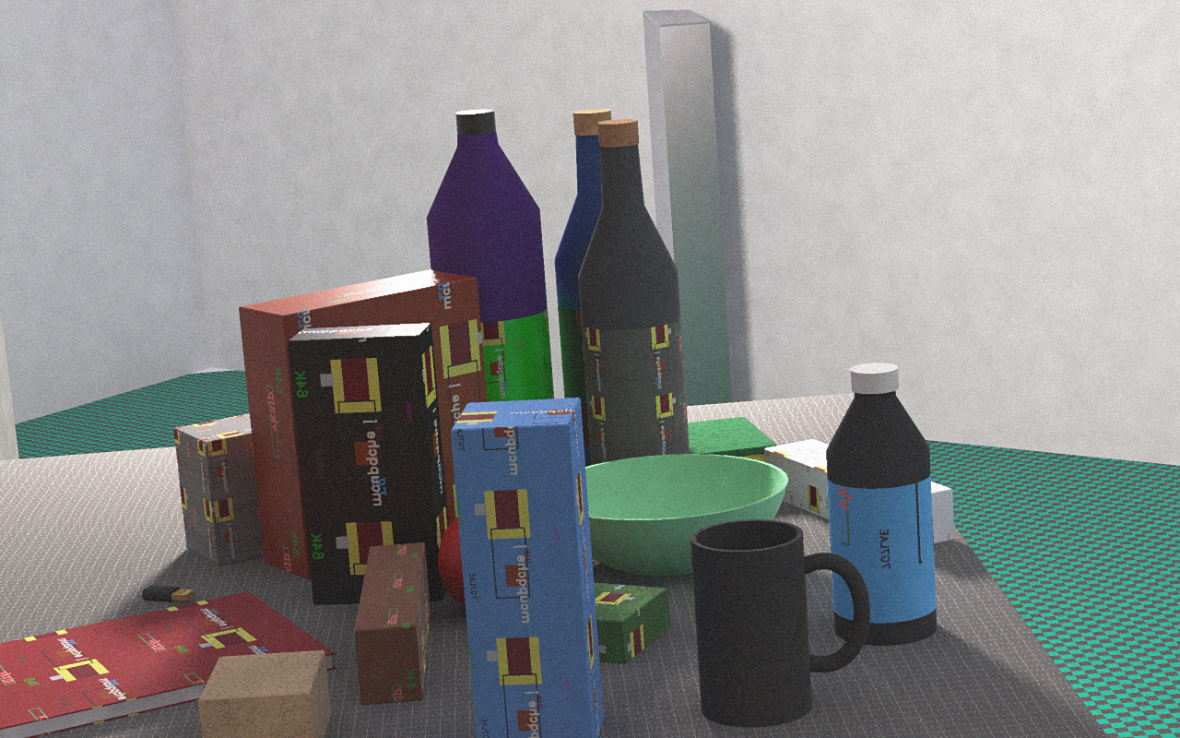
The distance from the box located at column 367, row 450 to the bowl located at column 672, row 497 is 0.26 meters.
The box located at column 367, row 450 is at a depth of 1.62 meters.
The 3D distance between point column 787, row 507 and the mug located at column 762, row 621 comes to 0.46 meters.
